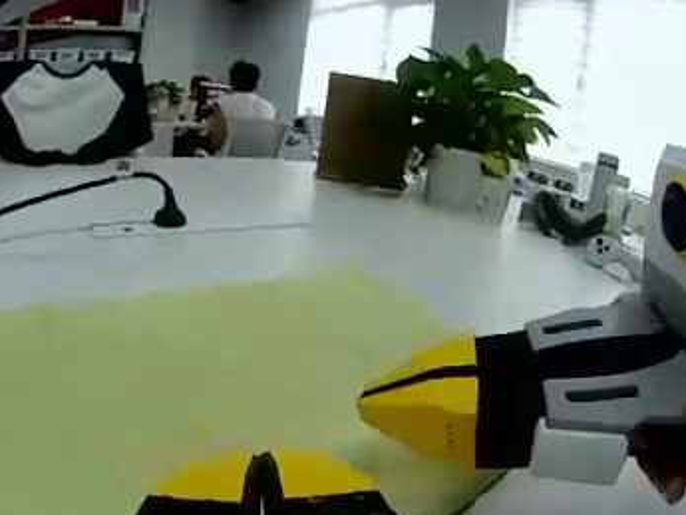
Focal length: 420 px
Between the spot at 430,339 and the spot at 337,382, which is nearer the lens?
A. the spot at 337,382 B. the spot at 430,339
A
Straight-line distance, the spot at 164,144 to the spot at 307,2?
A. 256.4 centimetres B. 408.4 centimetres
A
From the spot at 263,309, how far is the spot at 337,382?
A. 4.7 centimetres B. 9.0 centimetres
B
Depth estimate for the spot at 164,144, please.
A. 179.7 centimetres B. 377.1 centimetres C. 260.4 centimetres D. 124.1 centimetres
C
